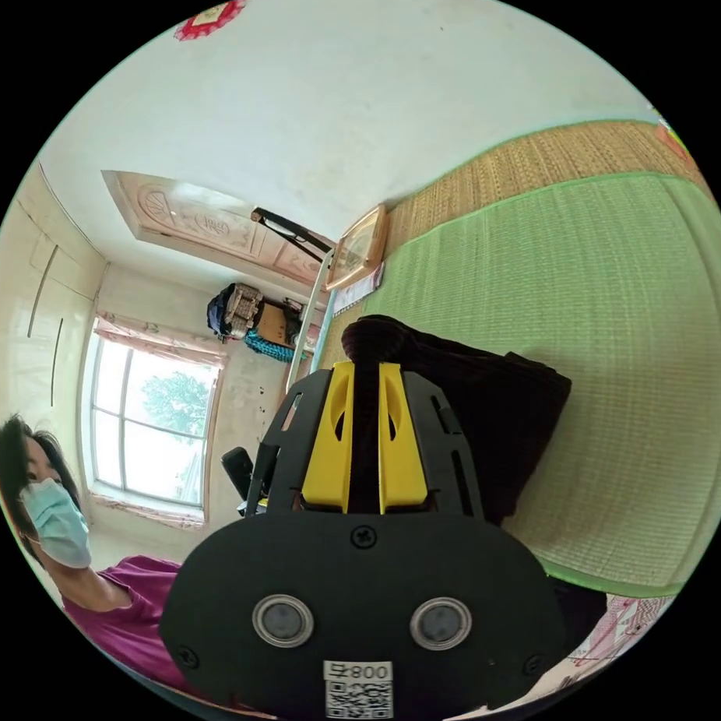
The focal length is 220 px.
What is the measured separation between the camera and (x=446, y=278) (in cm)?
65.7

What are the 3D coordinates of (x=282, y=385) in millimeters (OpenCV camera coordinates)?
(-1458, 444, 3917)

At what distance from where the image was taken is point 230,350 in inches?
136.67

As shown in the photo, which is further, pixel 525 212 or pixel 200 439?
pixel 200 439

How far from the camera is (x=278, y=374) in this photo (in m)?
3.936

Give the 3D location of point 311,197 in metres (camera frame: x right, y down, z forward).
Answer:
(-0.302, -0.996, 1.119)

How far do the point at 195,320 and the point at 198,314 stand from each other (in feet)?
0.330

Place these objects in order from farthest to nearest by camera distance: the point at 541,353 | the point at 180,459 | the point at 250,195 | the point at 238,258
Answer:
the point at 180,459
the point at 238,258
the point at 250,195
the point at 541,353

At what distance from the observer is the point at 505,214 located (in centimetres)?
49.1

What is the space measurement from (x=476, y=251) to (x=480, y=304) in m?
0.187

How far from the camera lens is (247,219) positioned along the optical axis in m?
1.554

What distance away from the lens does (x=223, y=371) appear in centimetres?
341.9

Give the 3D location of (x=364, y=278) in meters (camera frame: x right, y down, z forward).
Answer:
(0.019, -0.418, 1.076)

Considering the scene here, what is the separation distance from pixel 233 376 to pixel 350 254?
3.320m

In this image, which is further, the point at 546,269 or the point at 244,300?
the point at 244,300

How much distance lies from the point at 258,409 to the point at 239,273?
242.5cm

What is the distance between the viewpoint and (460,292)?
597mm

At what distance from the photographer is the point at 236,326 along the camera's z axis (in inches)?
103.33

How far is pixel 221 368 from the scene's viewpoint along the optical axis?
11.122 ft

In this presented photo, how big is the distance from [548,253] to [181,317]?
437.4cm

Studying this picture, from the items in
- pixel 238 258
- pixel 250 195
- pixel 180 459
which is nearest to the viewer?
pixel 250 195

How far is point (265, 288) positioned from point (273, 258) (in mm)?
669

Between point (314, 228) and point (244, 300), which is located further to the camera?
point (244, 300)
